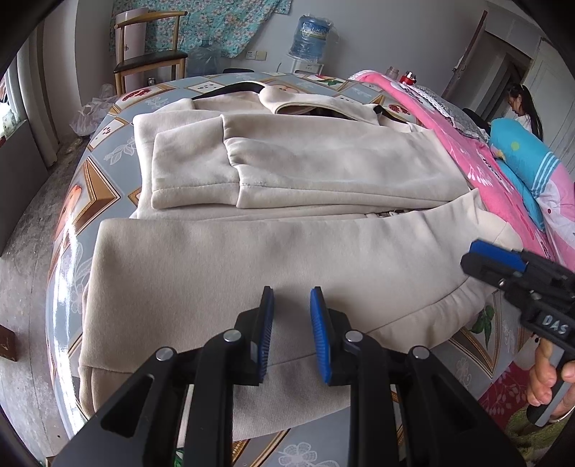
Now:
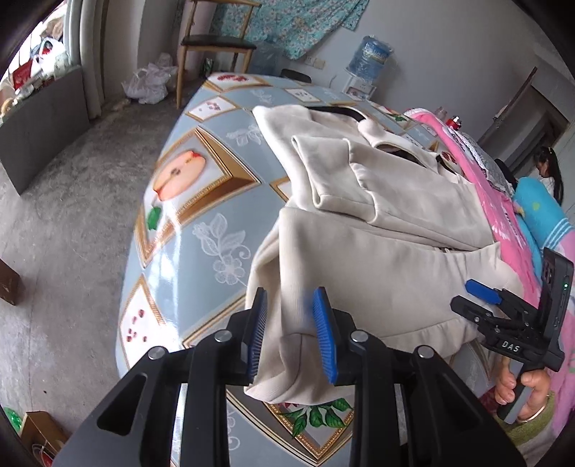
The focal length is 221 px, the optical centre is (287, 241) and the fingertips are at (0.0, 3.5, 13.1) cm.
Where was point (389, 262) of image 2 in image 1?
[258, 252]
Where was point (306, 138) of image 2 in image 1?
[168, 131]
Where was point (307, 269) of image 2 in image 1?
[110, 289]
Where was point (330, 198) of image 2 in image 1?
[160, 192]
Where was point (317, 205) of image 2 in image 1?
[152, 206]
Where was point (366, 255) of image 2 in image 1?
[211, 253]
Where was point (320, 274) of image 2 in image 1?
[130, 293]
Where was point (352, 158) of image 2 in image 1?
[228, 134]
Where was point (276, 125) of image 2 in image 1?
[148, 129]
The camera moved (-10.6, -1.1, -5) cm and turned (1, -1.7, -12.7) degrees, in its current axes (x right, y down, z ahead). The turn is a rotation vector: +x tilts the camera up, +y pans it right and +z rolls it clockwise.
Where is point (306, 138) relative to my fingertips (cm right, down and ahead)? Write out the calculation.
Same point in image 1: (168, 131)
Lens distortion: too large to triangulate
Depth ≈ 22.8 cm
Right of the camera ≈ 2.1 cm
Down from the camera ≈ -11.6 cm
From the fingertips = (right, down, depth) - fingertips = (2.1, -11.6, 22.8) - (0.0, 3.5, 13.1) = (2.1, -15.1, 9.7) cm
Is that point where the fingertips would close? no
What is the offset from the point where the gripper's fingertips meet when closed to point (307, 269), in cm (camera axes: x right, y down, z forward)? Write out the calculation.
Same point in image 1: (110, 289)
Lens distortion: too large to triangulate
Depth ≈ 13.9 cm
Right of the camera = (x - centre x) · depth / focal length = (307 - 287) · 13.9 / 221 = 1.3 cm
Down from the camera = (y - centre y) · depth / focal length = (269 - 241) · 13.9 / 221 = 1.8 cm
From the fingertips = (right, down, depth) - fingertips = (1.3, 1.8, 13.9) - (0.0, 3.5, 13.1) = (1.3, -1.7, 0.8) cm
Is that point where the fingertips would close? maybe
